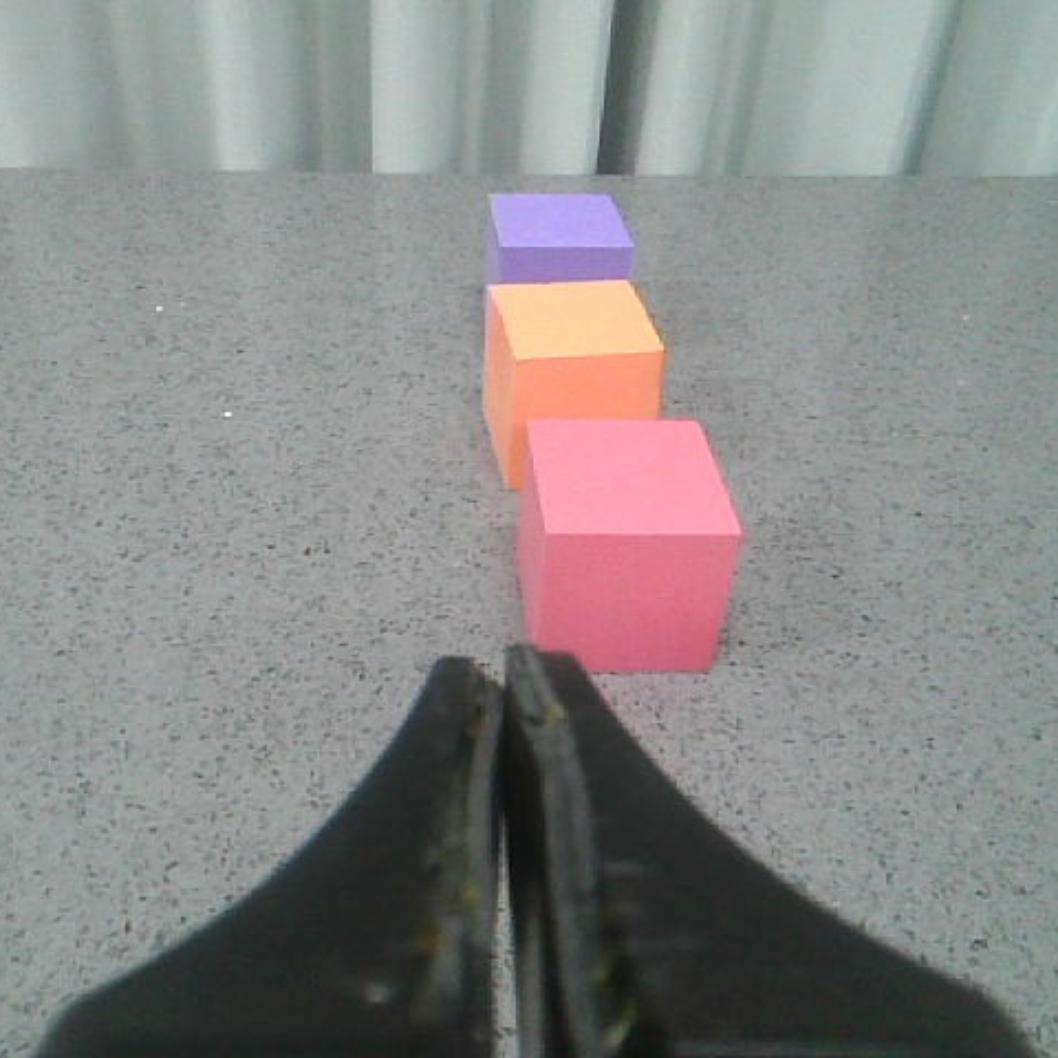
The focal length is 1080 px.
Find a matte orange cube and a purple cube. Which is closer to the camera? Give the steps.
Matte orange cube: at (574, 351), depth ≈ 40.4 cm
Purple cube: at (545, 236), depth ≈ 49.0 cm
Compare the depths: 40.4 < 49.0
Closer to the camera: matte orange cube
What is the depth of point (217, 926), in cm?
6.7
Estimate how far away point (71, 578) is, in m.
0.380
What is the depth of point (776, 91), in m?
0.723
